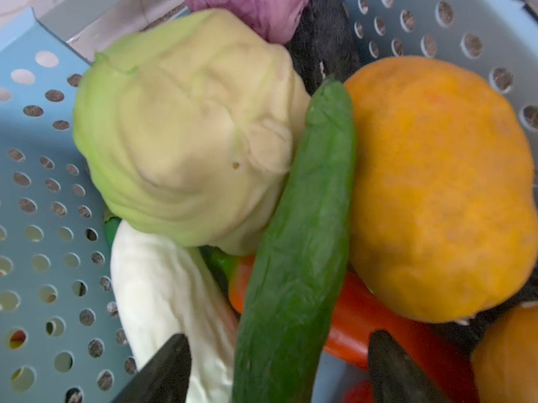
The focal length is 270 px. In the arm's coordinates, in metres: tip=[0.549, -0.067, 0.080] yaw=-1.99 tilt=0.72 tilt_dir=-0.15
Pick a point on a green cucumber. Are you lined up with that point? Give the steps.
Green cucumber: at (297, 276)
Going straight down, the gripper lands at: (277, 346)
Error right in the picture ≈ 0.011 m
Error up in the picture ≈ 0.024 m
Picture right, in the arm's axes = (cos(yaw), sin(yaw)) = (cos(-1.99), sin(-1.99)) = (-0.407, -0.913)
Picture up, in the arm's axes = (-sin(yaw), cos(yaw)) = (0.913, -0.407)
Move = error right × picture right + error up × picture up = 0.011 × (-0.407, -0.913) + 0.024 × (0.913, -0.407) = (0.017, -0.020) m
Goal = tip + move = (0.549, -0.067) + (0.017, -0.020) = (0.566, -0.087) m
Distance to move = √(0.017² + (-0.020)²) = 0.026 m
Lined up (within 0.02 m)? 0.026 ≥ 0.02, so no
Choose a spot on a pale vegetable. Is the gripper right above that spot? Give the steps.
Pale vegetable: at (169, 296)
Going straight down, the gripper lands at: (277, 346)
Error right in the picture ≈ -0.050 m
Error up in the picture ≈ 0.014 m
Picture right, in the arm's axes = (cos(yaw), sin(yaw)) = (cos(-1.99), sin(-1.99)) = (-0.407, -0.913)
Picture up, in the arm's axes = (-sin(yaw), cos(yaw)) = (0.913, -0.407)
Move = error right × picture right + error up × picture up = -0.050 × (-0.407, -0.913) + 0.014 × (0.913, -0.407) = (0.033, 0.040) m
Goal = tip + move = (0.549, -0.067) + (0.033, 0.040) = (0.582, -0.027) m
Distance to move = √(0.033² + 0.040²) = 0.052 m
Lined up (within 0.02 m)? 0.052 ≥ 0.02, so no
